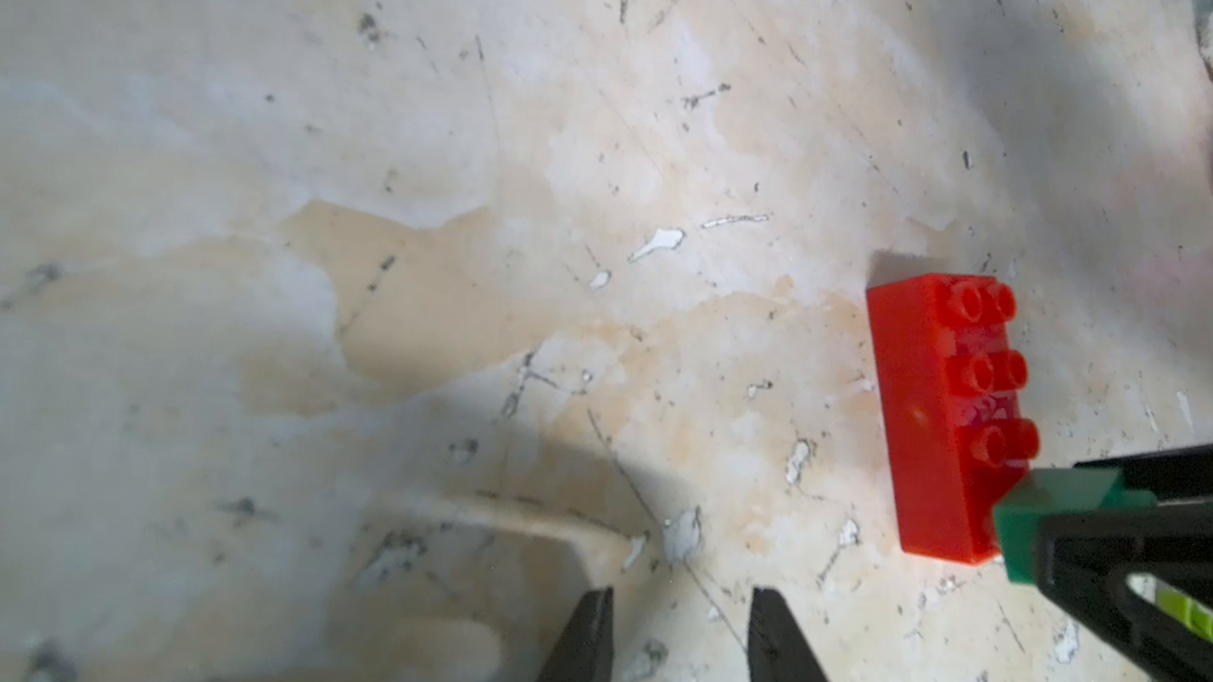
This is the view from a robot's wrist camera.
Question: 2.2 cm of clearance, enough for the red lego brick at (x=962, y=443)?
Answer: nope

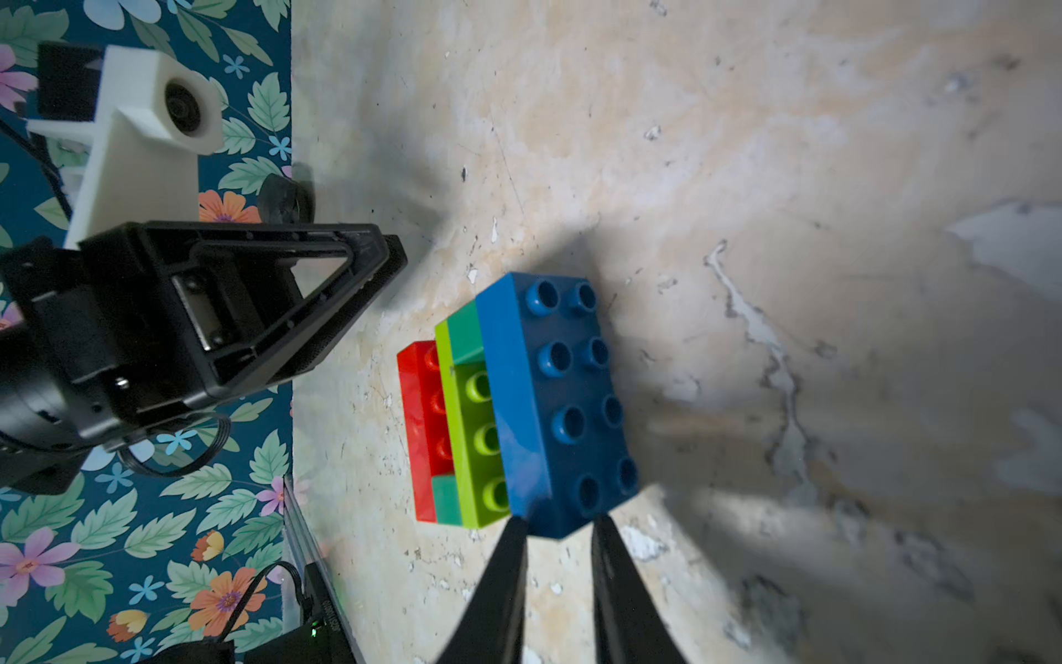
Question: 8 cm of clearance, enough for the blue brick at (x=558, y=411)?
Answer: yep

